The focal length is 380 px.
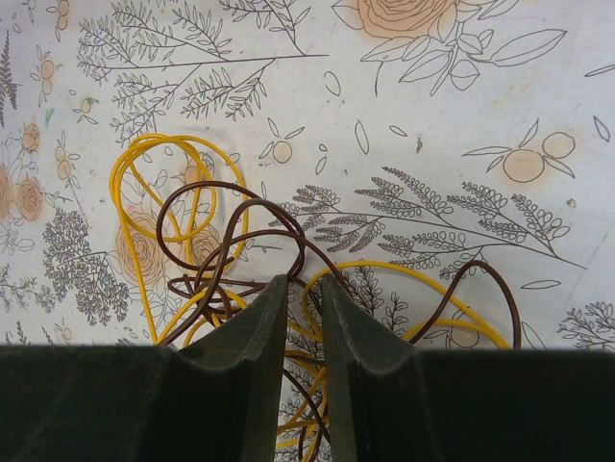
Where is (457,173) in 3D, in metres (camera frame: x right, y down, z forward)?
(0.051, -0.021, 0.129)

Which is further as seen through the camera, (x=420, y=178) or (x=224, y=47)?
(x=224, y=47)

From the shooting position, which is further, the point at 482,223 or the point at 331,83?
the point at 331,83

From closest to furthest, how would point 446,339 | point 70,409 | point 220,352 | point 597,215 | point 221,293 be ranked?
point 70,409, point 220,352, point 597,215, point 446,339, point 221,293

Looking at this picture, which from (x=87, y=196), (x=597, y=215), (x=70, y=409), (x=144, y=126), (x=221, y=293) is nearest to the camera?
(x=70, y=409)

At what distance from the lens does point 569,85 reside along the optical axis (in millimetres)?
113

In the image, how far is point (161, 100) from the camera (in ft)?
0.610

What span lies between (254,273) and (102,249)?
0.104m

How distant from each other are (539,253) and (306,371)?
3.96 inches

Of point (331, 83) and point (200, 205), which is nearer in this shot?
point (331, 83)

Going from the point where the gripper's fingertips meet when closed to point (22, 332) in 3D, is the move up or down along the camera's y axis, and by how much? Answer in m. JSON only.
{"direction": "down", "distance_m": 0.048}

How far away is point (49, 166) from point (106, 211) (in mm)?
59

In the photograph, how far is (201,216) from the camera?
180 millimetres

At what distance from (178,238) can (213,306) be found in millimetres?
37

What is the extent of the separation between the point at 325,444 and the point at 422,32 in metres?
0.166

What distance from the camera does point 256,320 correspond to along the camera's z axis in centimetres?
9.5

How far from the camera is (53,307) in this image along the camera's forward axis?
0.241m

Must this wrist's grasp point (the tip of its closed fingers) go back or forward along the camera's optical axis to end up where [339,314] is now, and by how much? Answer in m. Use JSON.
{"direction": "back", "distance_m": 0.048}

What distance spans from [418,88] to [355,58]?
0.027m

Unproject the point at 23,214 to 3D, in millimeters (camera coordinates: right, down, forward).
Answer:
(-189, -14, 247)

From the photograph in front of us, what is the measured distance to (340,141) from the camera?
14.7cm

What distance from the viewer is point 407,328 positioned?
14.0 centimetres

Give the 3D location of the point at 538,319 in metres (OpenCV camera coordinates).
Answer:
(0.075, 0.027, 0.121)

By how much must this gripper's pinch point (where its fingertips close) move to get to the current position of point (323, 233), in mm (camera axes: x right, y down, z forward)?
(8, -20, 4)

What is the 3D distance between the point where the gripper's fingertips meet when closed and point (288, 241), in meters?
0.021

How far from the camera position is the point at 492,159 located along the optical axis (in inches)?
4.87

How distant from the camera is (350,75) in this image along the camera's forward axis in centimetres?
14.3
